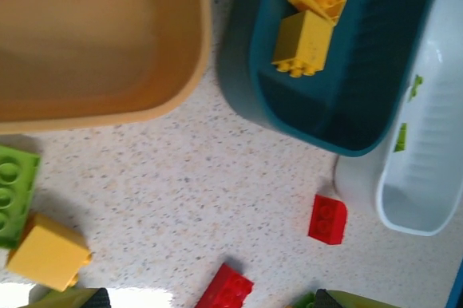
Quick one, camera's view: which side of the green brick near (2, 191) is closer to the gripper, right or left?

Right

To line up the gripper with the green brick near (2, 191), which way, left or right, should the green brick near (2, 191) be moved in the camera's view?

Right

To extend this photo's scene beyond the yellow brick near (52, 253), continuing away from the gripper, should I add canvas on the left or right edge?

Left

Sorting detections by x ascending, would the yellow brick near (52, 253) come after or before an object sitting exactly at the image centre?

Before

